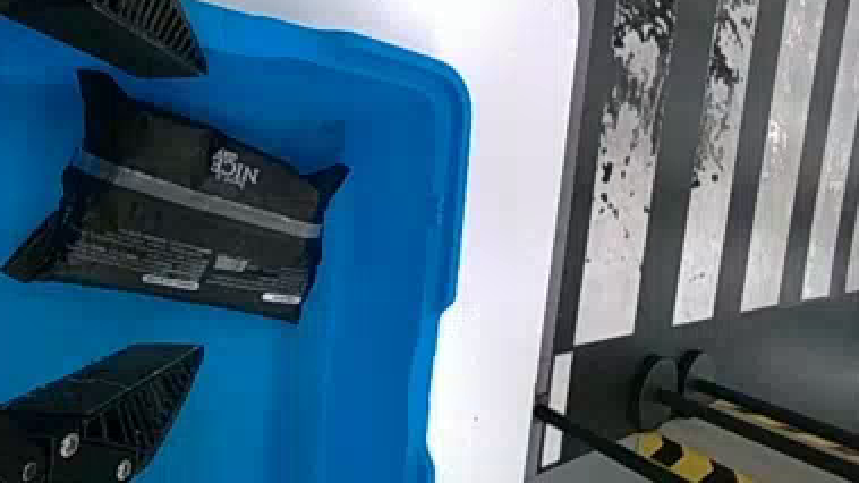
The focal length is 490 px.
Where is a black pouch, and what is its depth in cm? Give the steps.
Position in the image: (184, 223)
Opposite edges: (65, 178), (314, 274)
Span in the image = √((314 - 65)² + (274 - 178)²) = 267 px
Actual span ≈ 12.0 cm
Distance = focal length · actual span / span in the image = 490 · 12.0 / 267 = 22.0 cm
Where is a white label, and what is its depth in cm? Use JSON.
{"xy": [152, 280], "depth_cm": 21.1}
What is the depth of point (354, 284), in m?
0.281
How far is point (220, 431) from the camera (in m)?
0.266
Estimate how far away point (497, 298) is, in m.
0.378
